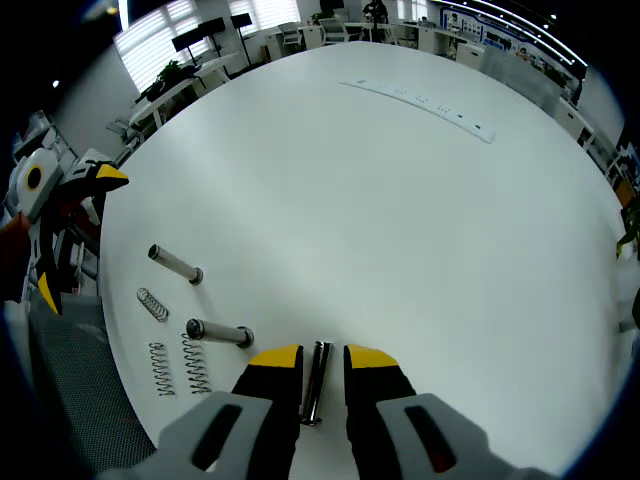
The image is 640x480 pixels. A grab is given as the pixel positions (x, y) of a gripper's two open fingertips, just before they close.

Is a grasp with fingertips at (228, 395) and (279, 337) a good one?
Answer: No

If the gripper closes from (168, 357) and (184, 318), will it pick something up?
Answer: No

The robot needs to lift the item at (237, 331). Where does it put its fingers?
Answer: [[222, 370], [223, 299]]

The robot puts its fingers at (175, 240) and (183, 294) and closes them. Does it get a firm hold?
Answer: Yes

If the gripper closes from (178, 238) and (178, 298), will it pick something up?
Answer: Yes

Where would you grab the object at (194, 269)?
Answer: [[168, 284], [185, 249]]

